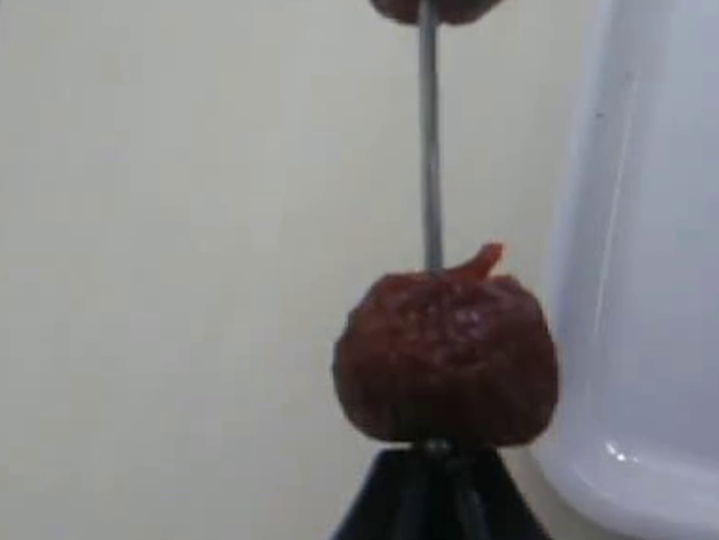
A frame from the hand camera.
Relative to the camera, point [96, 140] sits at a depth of 13.5 inches.
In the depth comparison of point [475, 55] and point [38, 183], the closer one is point [475, 55].
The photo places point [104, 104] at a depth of 13.6 inches.
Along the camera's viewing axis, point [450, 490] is 4.0 inches out.
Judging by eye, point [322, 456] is 10.2 inches from the camera.
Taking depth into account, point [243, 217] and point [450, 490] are 8.0 inches apart.
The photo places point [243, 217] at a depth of 11.7 inches.
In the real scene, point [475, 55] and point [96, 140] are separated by 5.9 inches, point to point.
